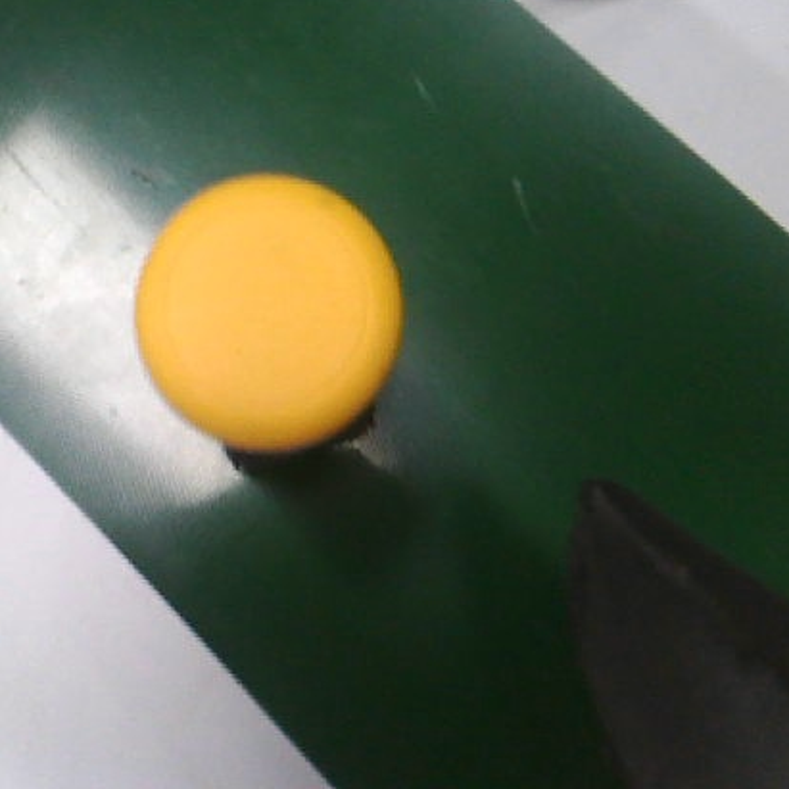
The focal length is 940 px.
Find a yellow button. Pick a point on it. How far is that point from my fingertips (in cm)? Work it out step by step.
Where the fingertips would meet: at (292, 565), depth ≈ 11.7 cm
Yellow button: at (267, 288), depth ≈ 11.0 cm
Forward = object depth - fingertip depth = 11.0 - 11.7 = -0.7 cm
Right of the fingertips ≈ -0.3 cm
Down from the fingertips ≈ -3.4 cm
Straight-line distance = √(forward² + right² + down²) = √((-0.7)² + (-0.3)² + (-3.4)²) = 3.5 cm
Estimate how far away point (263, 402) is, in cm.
10.8
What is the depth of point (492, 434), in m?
0.199
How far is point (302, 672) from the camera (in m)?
0.192
